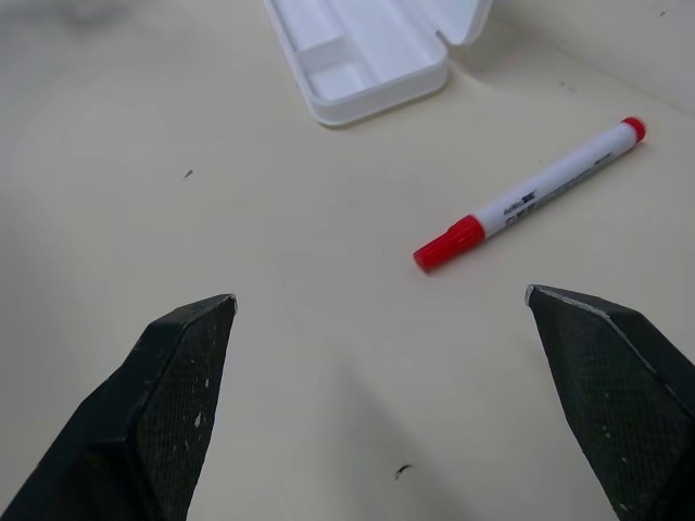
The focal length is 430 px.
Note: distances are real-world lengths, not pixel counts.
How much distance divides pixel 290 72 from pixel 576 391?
0.27m

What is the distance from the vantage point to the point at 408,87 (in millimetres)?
253

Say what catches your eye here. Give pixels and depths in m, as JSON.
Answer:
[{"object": "red marker", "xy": [529, 194], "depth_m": 0.196}]

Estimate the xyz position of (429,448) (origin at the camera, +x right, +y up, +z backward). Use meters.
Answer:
(0.030, -0.065, -0.148)

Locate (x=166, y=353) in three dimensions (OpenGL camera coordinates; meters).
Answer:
(-0.027, -0.014, -0.067)

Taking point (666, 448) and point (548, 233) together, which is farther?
point (548, 233)

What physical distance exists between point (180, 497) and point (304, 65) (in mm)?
279

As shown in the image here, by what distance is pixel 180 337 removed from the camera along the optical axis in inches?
2.81

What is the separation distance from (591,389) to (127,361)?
79 millimetres

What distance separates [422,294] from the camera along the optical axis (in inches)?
7.51

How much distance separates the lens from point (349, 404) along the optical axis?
6.38 inches

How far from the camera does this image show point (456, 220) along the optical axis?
0.686 ft

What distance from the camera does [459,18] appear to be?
258 millimetres

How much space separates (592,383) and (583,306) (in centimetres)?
1.4

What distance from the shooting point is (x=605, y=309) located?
76mm

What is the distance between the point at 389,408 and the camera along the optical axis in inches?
6.28

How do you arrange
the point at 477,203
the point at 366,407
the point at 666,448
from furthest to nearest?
the point at 477,203 > the point at 366,407 > the point at 666,448

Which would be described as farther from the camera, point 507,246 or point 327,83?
point 327,83
